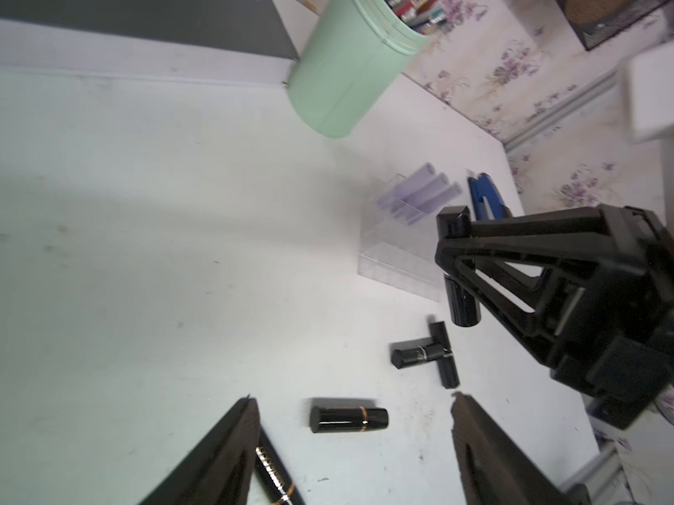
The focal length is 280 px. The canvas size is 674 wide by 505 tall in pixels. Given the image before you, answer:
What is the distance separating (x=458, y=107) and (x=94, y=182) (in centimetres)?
75.8

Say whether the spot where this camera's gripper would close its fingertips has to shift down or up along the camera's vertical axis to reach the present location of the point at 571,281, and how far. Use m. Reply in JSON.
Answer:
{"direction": "up", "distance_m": 0.037}

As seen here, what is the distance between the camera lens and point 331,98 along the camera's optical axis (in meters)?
0.333

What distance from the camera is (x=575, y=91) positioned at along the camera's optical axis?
67.7cm

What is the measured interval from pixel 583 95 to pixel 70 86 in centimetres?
97.3

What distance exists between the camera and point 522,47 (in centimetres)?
57.9

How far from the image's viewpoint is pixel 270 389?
0.249 meters

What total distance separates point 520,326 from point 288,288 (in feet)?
0.665

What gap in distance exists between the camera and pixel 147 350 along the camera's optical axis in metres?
0.215

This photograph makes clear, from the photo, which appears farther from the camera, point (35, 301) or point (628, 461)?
point (628, 461)

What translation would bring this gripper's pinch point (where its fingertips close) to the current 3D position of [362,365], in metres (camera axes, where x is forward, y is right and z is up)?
(0.209, 0.021, -0.064)

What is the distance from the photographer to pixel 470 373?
39.3 centimetres

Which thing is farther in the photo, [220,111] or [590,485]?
[590,485]

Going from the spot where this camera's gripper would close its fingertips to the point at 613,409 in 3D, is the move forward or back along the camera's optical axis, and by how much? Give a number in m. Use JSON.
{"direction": "forward", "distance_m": 0.017}

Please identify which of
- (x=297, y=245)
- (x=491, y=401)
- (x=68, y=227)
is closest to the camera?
(x=68, y=227)

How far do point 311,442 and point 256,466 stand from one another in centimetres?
5.4

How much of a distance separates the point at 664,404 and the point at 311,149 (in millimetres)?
816

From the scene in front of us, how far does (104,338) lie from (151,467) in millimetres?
86

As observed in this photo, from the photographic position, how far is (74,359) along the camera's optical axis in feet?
0.638

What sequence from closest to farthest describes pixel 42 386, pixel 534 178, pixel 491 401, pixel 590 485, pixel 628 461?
pixel 42 386 < pixel 491 401 < pixel 590 485 < pixel 628 461 < pixel 534 178

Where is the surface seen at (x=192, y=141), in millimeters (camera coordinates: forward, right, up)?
(280, -137, 100)

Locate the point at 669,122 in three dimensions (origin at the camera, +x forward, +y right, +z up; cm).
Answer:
(9.4, 12.2, 4.5)

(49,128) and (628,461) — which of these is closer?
(49,128)

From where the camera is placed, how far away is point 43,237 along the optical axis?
205 millimetres

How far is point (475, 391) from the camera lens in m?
0.387

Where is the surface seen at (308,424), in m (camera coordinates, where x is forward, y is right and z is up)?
(0.257, -0.024, -0.143)

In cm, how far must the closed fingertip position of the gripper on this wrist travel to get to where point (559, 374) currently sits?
10.8
